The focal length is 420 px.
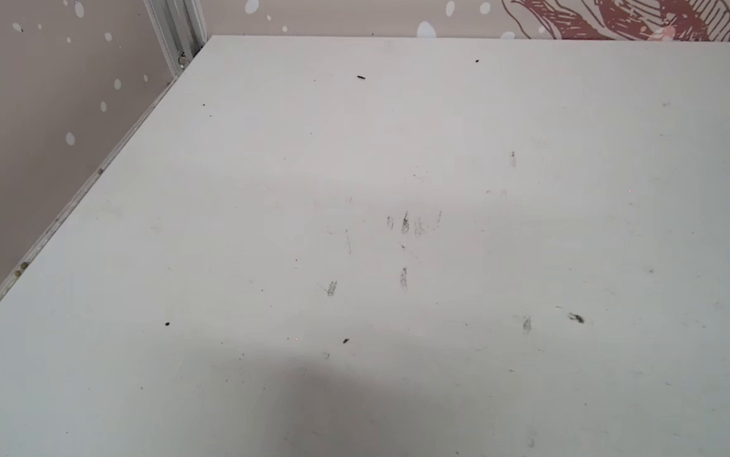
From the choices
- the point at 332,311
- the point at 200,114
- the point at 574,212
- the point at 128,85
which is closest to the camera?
the point at 332,311

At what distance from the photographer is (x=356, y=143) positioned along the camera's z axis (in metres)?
0.31

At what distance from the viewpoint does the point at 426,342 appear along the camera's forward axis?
213 mm

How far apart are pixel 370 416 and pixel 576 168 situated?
0.20 m

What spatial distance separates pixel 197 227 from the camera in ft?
0.86

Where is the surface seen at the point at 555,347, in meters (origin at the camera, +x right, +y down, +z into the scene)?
(0.087, 0.053, 0.212)

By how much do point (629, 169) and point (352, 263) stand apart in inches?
7.11

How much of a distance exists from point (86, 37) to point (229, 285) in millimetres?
285

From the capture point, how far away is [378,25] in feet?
1.44

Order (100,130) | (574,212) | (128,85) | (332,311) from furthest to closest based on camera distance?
(128,85) > (100,130) > (574,212) > (332,311)

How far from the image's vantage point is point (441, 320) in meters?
0.22

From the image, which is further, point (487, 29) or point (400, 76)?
point (487, 29)

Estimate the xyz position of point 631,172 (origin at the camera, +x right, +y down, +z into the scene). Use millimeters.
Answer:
(158, -31, 284)

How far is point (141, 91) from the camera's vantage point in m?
0.43

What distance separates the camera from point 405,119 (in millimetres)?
328

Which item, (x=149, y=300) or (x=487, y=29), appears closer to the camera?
(x=149, y=300)

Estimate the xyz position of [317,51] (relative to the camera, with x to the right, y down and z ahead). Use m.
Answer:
(-0.048, -0.157, 0.400)

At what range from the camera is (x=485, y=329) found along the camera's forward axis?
0.715ft

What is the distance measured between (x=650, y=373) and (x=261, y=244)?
202 millimetres

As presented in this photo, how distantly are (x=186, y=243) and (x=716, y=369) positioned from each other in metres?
0.27

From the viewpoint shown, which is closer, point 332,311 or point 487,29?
point 332,311

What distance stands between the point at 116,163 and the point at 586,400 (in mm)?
334

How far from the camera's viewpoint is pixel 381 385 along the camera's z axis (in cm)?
19.9
